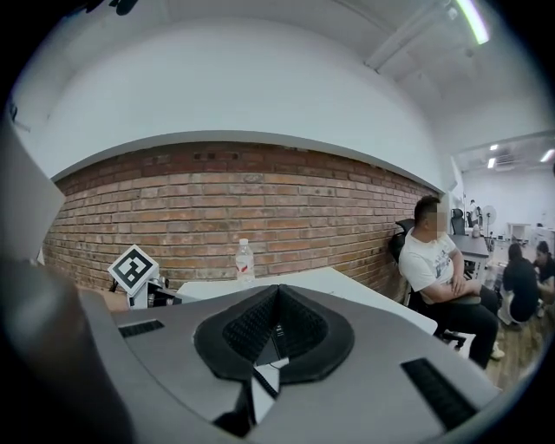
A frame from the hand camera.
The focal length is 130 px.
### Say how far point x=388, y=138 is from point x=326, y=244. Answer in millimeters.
973 mm.

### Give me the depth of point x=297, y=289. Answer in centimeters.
9.7 cm.

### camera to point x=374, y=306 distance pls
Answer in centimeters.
33.8 cm.

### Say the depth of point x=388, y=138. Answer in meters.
0.739 m.

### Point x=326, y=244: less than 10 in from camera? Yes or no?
No.

